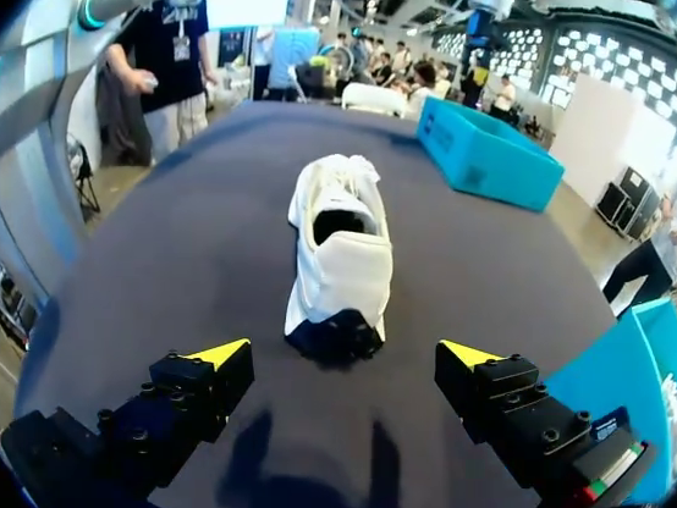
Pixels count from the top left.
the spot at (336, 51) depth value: 241.5 cm
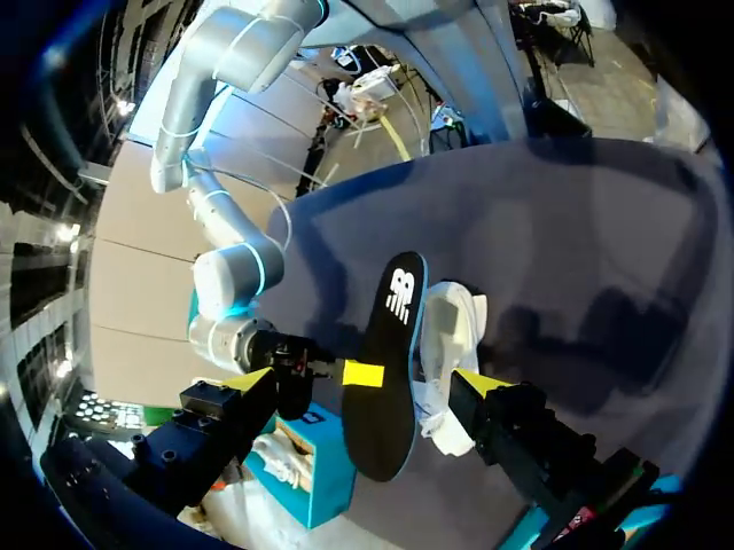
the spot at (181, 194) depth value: 145.7 cm
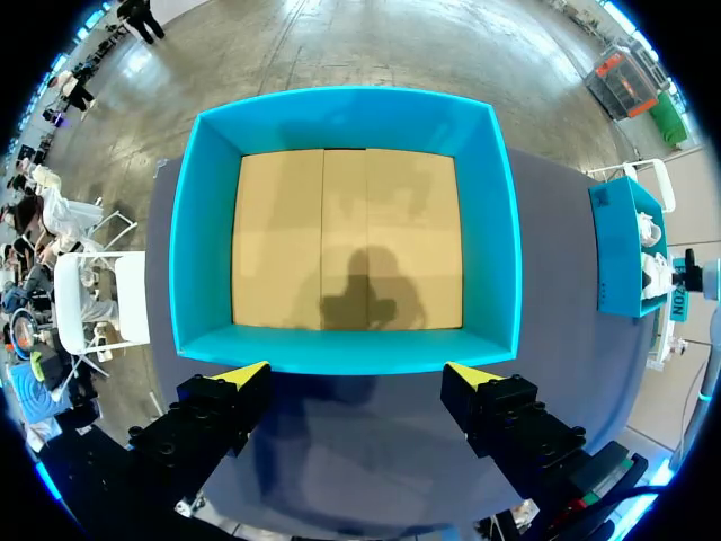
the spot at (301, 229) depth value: 33.8 cm
